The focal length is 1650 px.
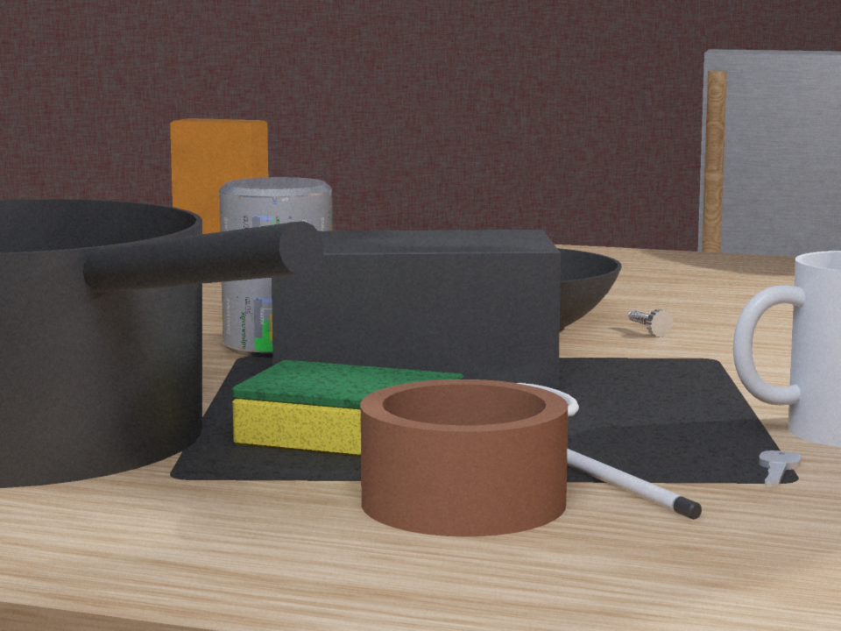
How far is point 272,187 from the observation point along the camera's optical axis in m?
1.06

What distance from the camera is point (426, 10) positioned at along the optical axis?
4.71 metres

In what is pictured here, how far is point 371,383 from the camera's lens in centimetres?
87.4

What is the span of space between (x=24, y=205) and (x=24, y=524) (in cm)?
27.5

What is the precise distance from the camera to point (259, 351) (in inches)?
42.17

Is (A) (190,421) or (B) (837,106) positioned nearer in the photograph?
(A) (190,421)

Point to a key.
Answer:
(778, 464)

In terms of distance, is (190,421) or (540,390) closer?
(540,390)

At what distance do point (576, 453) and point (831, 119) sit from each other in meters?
1.64

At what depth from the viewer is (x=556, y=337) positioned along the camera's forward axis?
984 millimetres

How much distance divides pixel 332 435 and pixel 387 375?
57mm

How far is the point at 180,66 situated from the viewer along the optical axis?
447.1cm

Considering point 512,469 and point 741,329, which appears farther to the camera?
point 741,329

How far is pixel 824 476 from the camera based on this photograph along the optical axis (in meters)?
0.82

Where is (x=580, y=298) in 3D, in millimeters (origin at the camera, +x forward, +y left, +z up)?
(1110, -107, 11)

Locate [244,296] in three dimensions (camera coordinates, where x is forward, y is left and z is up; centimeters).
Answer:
(106.8, 11.4, 1.2)

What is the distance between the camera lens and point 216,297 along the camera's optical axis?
4.197ft

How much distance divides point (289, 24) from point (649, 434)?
380.4 centimetres
